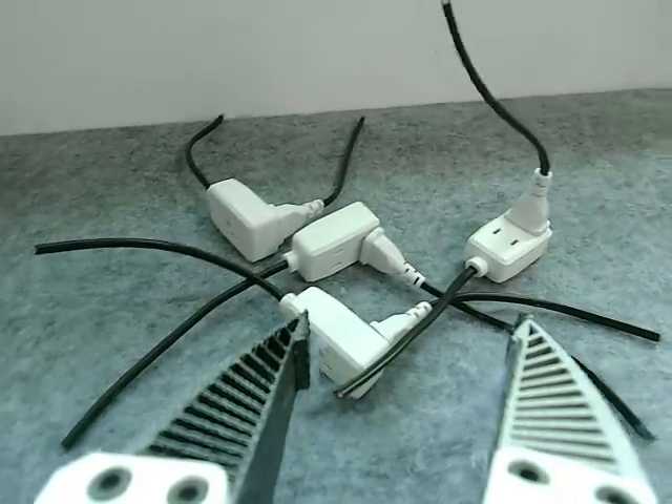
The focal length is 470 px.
How far is the angled white block located at <243, 216> from point <139, 158>?
13.1 centimeters

I'd like to know which is nearer the camera: the angled white block located at <243, 216> or the white socket block located at <336, 338>.
the white socket block

What's the distance from my viewpoint to point <139, 158>?
34.1 centimeters

